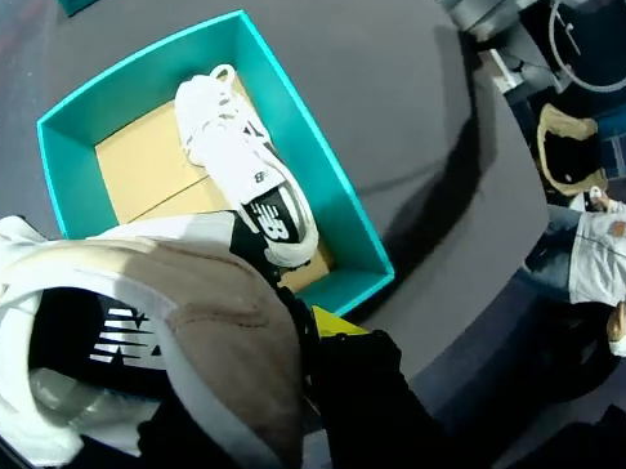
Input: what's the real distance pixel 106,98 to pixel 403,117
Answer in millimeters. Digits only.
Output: 484
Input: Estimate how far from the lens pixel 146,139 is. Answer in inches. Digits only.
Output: 13.4
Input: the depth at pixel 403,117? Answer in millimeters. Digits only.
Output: 449
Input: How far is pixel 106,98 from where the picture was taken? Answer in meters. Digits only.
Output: 0.242
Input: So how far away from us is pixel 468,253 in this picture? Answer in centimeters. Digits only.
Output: 48.6
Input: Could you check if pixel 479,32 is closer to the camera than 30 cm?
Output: No
